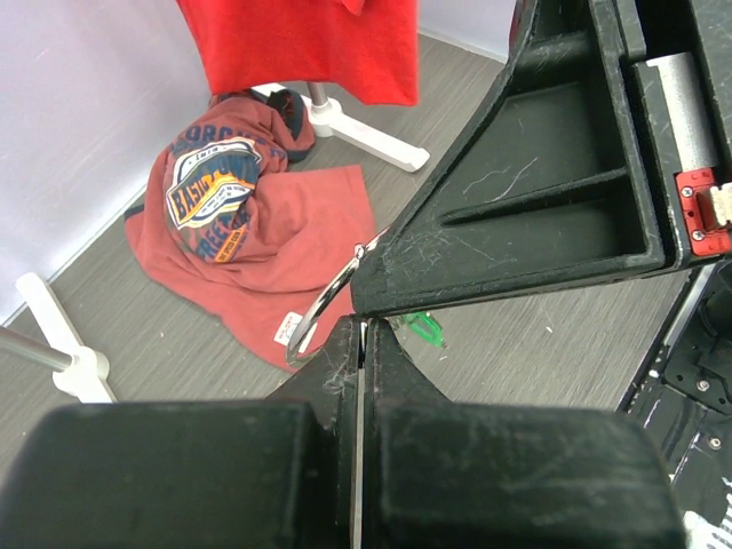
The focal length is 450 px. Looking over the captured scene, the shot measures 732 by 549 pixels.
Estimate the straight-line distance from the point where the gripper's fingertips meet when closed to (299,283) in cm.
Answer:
41.5

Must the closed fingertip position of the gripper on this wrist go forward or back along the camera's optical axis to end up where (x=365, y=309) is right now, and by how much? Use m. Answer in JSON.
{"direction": "back", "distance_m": 0.020}

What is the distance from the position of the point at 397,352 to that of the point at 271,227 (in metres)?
0.50

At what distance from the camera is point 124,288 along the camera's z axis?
0.62m

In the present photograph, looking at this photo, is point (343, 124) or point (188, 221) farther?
point (343, 124)

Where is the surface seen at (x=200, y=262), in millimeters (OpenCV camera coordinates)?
(-219, -18, 592)

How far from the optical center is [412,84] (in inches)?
21.13

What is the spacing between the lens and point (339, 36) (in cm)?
50.0

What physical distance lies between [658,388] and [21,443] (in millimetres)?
740

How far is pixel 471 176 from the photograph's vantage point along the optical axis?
126 millimetres

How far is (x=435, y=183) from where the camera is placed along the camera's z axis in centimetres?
12.7

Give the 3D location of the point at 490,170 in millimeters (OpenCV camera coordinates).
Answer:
(35, -29, 125)

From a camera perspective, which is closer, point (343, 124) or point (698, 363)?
point (698, 363)

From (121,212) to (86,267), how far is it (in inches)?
3.87

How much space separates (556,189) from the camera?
0.11 metres

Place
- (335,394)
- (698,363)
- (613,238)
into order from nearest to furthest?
(335,394), (613,238), (698,363)

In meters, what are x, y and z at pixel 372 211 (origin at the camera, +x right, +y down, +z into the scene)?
(0.008, -0.089, 0.613)

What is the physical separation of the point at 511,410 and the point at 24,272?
0.78 metres

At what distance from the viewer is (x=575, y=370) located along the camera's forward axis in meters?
0.48

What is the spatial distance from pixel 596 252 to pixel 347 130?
589 millimetres

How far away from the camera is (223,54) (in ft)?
1.82

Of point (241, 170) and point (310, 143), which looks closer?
point (241, 170)

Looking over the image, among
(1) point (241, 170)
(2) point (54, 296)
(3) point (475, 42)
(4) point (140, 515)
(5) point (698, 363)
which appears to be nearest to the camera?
(4) point (140, 515)

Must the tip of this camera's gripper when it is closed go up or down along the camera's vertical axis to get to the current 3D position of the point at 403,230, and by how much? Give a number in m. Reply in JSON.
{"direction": "up", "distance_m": 0.030}

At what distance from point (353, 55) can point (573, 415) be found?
549 millimetres

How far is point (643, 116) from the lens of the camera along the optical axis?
105mm

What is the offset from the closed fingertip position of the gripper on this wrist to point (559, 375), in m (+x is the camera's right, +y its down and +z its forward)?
(0.212, 0.090, 0.333)
